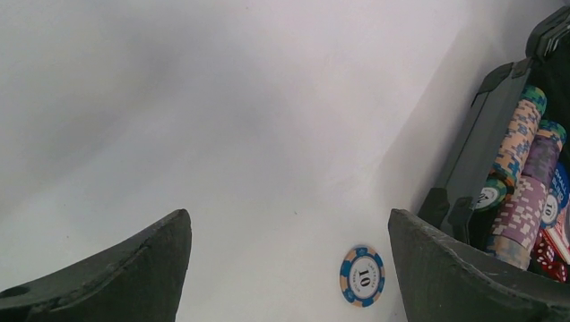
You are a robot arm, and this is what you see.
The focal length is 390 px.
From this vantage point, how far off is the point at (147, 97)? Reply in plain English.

It's 198 millimetres away.

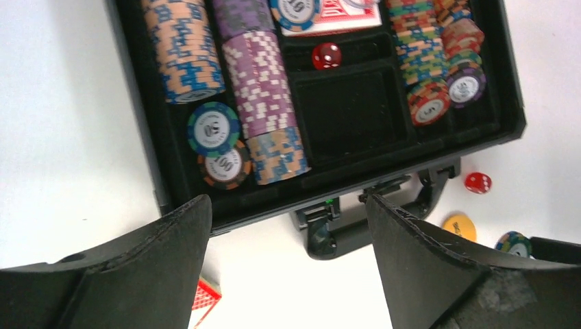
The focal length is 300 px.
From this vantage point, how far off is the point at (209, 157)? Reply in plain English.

It's 214 millimetres away.

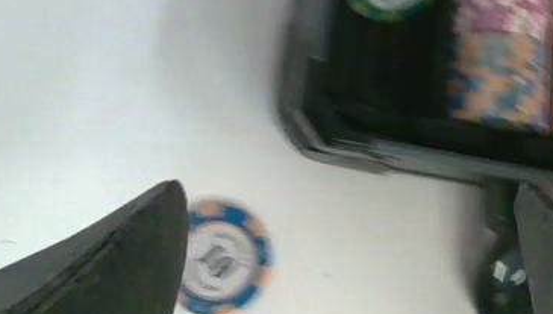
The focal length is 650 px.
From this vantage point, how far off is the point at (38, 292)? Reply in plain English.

It's 91 millimetres away.

